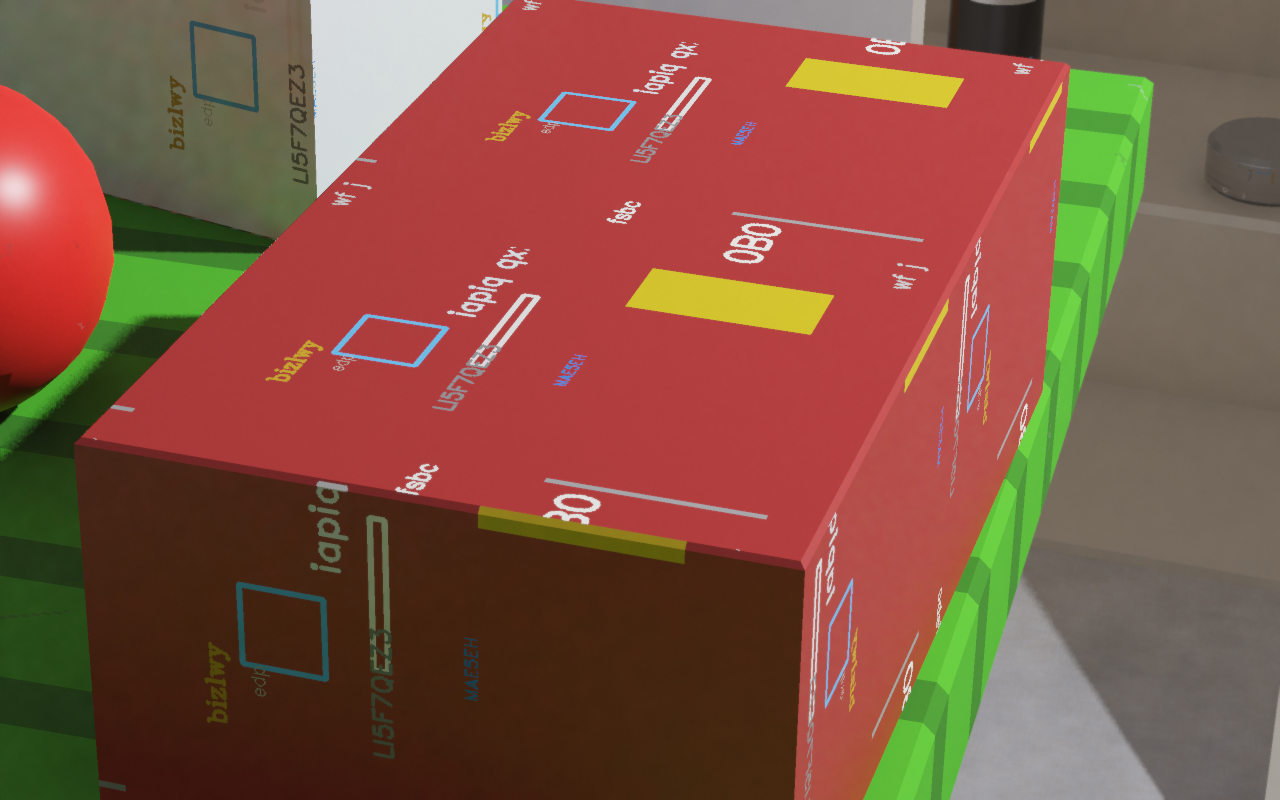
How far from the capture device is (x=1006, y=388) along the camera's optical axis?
1.742 feet

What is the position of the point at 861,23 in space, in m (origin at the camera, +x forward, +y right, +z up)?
(2.063, 0.143, 0.243)

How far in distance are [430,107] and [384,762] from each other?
0.134 meters

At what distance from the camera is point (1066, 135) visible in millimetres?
679

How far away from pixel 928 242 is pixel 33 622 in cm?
15.1

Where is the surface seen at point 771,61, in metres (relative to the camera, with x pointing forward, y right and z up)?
(0.541, 0.022, 0.057)

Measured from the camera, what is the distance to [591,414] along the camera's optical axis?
0.428 m

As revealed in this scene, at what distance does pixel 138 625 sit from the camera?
1.413 ft

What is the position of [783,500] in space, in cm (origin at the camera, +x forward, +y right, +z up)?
(40.9, 1.8, -1.3)

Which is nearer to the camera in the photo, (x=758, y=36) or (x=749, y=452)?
(x=749, y=452)

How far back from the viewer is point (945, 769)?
0.499 metres

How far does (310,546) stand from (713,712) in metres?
0.057

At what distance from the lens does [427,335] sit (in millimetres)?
448

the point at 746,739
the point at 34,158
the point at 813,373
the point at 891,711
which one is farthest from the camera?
the point at 34,158

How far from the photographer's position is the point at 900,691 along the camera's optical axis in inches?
18.76

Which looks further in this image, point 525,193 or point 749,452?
point 525,193

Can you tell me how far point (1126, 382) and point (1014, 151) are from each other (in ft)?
6.912

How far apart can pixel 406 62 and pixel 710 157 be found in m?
0.142

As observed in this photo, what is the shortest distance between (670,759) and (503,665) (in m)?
0.025

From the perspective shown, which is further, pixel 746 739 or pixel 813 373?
pixel 813 373

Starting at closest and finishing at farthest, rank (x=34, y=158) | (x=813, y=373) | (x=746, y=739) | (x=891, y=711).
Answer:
1. (x=746, y=739)
2. (x=813, y=373)
3. (x=891, y=711)
4. (x=34, y=158)

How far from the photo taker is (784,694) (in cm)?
40.4

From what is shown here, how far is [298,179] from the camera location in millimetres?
615
